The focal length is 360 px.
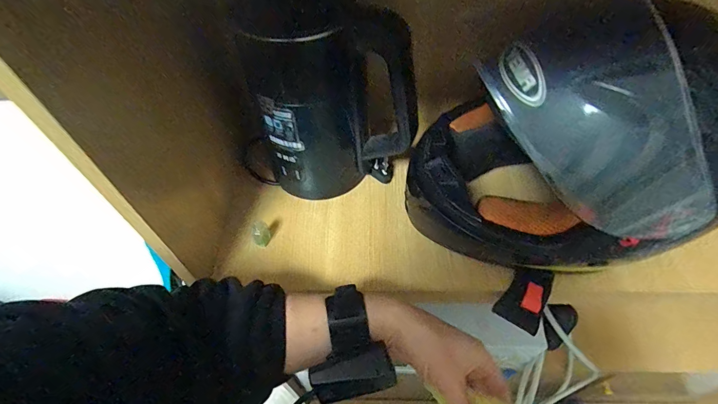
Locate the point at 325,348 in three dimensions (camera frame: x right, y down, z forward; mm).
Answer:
(-29, 129, 318)

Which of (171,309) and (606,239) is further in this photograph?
(606,239)

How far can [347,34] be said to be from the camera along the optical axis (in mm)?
356

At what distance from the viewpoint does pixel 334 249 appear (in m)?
0.458

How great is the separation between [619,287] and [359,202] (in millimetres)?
330

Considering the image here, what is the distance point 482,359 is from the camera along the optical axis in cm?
32.2

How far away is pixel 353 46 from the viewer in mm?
372

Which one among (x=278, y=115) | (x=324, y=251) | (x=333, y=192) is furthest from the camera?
(x=333, y=192)

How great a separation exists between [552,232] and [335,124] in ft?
0.858

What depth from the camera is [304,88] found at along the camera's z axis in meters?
0.383

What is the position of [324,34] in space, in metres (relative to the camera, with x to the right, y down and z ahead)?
(-0.033, -0.160, 0.346)

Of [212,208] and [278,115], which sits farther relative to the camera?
[212,208]

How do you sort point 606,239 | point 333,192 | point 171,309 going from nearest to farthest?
point 171,309
point 606,239
point 333,192

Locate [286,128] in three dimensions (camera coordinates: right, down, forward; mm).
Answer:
(-83, -84, 414)

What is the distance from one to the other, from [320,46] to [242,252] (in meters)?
0.259

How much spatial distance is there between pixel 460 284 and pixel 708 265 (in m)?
0.302

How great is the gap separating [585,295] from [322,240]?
330 mm

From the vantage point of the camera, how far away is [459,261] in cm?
43.4

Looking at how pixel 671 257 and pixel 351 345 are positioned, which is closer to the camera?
pixel 351 345

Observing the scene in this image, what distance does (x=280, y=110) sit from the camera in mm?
396

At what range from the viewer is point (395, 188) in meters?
0.511

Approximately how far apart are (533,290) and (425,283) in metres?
0.118

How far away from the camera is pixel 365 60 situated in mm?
391
